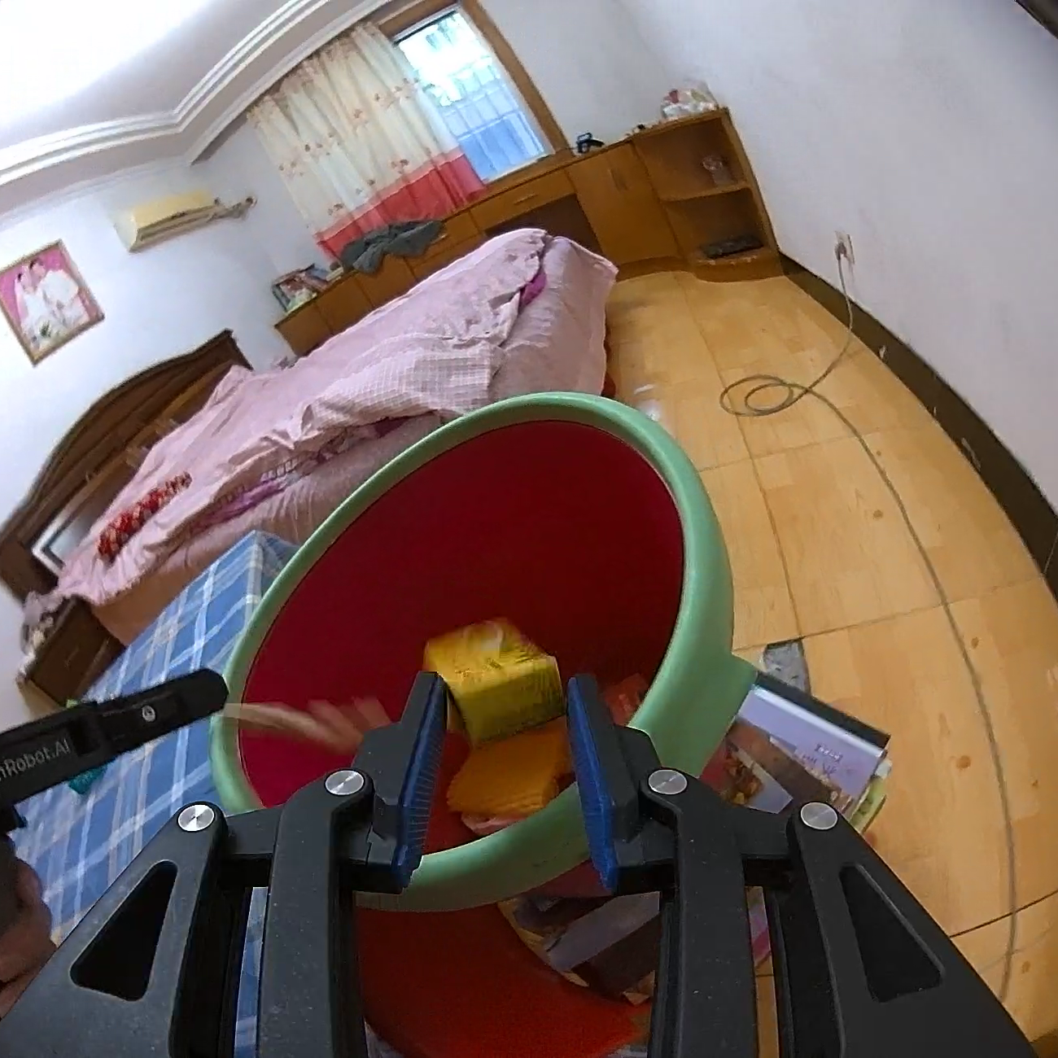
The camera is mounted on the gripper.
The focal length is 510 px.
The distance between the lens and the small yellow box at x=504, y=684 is 0.12m.
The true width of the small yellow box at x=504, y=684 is 0.03m.
